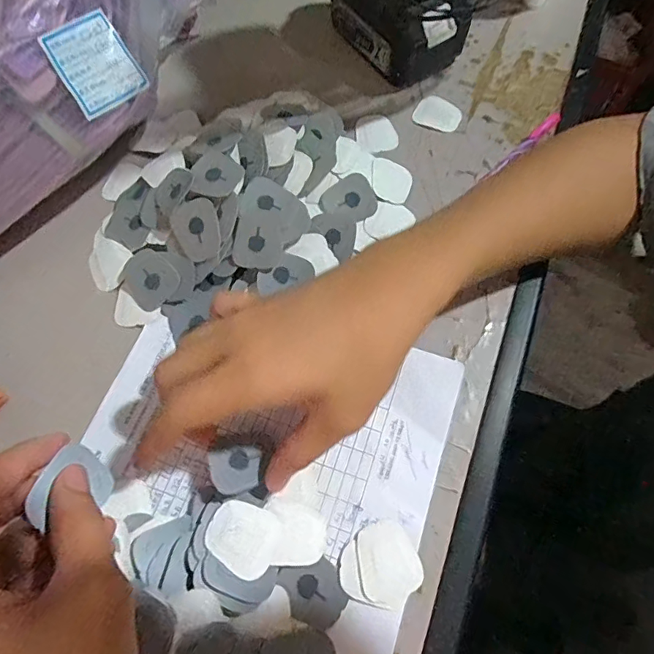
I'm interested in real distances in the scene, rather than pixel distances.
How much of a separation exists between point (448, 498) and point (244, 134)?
283mm

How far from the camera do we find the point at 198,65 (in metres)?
0.420

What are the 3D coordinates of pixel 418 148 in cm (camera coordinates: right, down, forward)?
(7.5, -14.7, 38.3)

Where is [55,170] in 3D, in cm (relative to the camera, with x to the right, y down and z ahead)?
(-17.8, -10.3, 31.3)

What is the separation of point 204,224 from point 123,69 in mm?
115

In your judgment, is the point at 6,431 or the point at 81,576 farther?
the point at 6,431

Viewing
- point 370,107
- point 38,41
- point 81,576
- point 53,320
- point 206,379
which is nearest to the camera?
point 81,576

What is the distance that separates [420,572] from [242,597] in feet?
0.311

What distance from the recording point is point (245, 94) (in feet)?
1.345

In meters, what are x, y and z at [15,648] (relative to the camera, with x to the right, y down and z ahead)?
(-0.099, 0.102, 0.158)

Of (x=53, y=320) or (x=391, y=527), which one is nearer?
(x=391, y=527)

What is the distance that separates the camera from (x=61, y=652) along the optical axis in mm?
161

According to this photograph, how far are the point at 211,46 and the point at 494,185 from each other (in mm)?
303

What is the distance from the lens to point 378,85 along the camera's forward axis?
404mm

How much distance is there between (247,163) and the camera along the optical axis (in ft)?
1.092

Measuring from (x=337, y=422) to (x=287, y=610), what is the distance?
108 millimetres

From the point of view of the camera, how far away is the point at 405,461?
11.23 inches

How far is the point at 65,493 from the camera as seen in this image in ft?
0.696

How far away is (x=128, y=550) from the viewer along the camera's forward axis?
266mm

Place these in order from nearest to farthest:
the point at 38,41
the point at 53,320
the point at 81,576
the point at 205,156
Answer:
the point at 81,576, the point at 38,41, the point at 205,156, the point at 53,320

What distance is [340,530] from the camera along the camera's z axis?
0.273 m

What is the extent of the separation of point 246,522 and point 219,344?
103 mm
